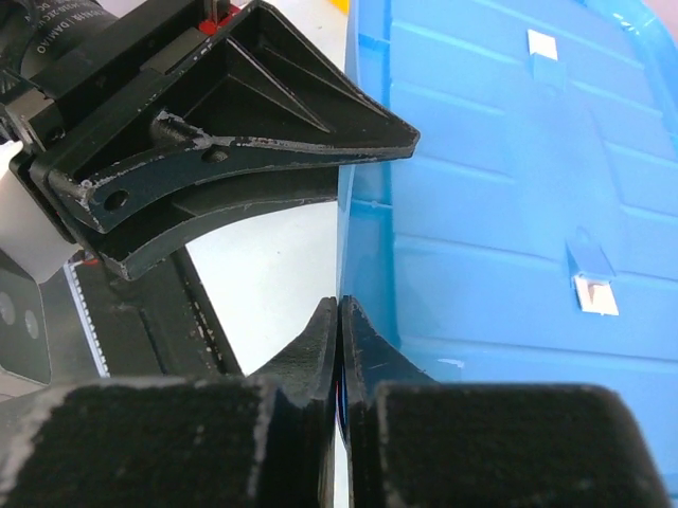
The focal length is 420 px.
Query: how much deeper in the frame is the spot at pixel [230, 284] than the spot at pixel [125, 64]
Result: It's 39.7 cm farther away.
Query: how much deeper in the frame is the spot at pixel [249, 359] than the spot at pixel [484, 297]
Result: It's 32.6 cm farther away.
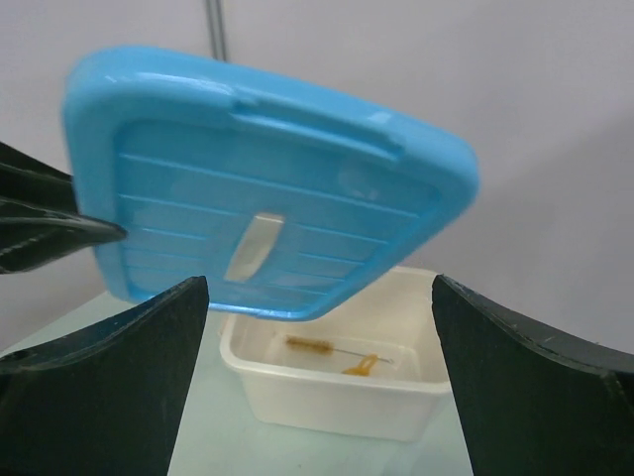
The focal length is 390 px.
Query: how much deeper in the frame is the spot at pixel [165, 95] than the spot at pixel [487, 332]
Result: It's 6.4 cm farther away.
